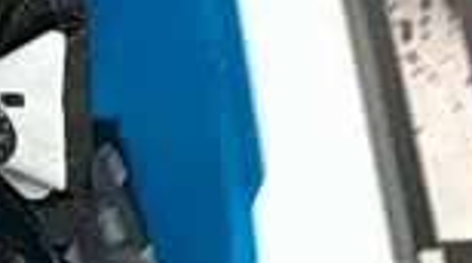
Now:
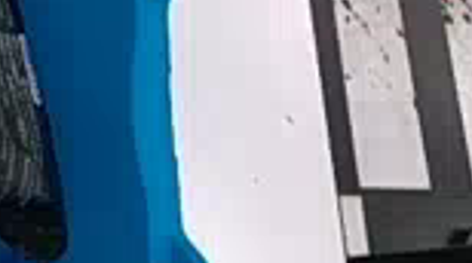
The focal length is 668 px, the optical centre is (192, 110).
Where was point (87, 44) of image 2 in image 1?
[193, 240]
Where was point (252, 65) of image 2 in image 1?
[321, 202]
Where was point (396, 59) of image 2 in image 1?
[468, 107]
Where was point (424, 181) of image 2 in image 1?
out of view
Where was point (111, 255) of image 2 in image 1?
out of view
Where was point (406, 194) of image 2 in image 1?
out of view
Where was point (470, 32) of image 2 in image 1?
out of view
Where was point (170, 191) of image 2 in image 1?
out of view
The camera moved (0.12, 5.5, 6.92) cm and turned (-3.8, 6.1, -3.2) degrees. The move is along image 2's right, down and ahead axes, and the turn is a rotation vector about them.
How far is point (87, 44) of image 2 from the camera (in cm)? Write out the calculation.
In image 1: (193, 240)
Lens distortion: small
With the camera's turn undone = (193, 240) rotated by (3.8, -6.1, 3.2) degrees = (116, 193)
Disparity in y = 193 - 44 = 149 px
Pixels from centre = 193 - 110 = 83 px
Depth = (focal length * move down - pixels from centre * move ahead) / disparity = (668 * 5.5 - 83 * 6.92) / 149 = (3674 - 574.36) / 149 = 3099.64 / 149 = 20.8 cm
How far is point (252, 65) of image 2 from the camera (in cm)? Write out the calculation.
In image 1: (321, 202)
Lens distortion: small
With the camera's turn undone = (321, 202) rotated by (3.8, -6.1, 3.2) degrees = (244, 161)
Disparity in y = 161 - 65 = 96 px
Pixels from centre = 161 - 110 = 51 px
Depth = (focal length * move down - pixels from centre * move ahead) / disparity = (668 * 5.5 - 51 * 6.92) / 96 = (3674 - 352.92) / 96 = 3321.08 / 96 = 34.6 cm
